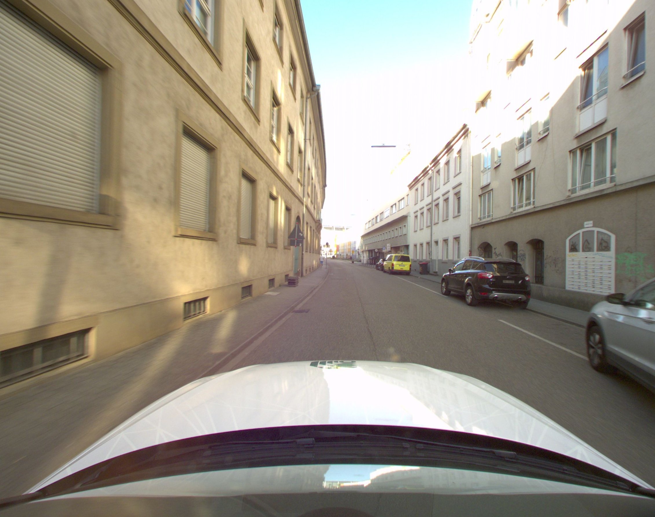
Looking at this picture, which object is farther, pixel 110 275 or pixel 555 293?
pixel 555 293

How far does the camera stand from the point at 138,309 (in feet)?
14.8

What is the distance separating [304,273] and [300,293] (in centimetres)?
869

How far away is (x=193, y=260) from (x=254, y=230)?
3.84 metres

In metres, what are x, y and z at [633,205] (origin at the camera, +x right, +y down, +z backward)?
(7.94, -1.37, -7.20)

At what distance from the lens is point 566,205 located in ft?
31.1

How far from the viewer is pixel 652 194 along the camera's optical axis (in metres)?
6.72

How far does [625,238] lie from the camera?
7384mm

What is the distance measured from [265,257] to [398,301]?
5.27 m

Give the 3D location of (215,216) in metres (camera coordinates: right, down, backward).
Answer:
(-2.74, -1.02, -6.87)

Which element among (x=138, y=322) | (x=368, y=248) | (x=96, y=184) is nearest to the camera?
(x=96, y=184)

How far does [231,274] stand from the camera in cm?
786

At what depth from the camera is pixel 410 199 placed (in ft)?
108

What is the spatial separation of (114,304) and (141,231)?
119 centimetres

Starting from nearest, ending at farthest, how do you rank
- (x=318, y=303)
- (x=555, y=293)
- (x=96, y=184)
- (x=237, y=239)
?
(x=96, y=184), (x=237, y=239), (x=318, y=303), (x=555, y=293)

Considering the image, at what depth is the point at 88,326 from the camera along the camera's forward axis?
3697 mm

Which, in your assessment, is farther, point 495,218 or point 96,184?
point 495,218

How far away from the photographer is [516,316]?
307 inches

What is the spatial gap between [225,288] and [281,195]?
6.84 metres

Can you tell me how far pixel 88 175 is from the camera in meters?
3.81

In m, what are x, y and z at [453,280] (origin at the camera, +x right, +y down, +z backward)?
(5.08, 0.87, -11.26)

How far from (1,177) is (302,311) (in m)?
6.40

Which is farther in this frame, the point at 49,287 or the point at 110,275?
the point at 110,275
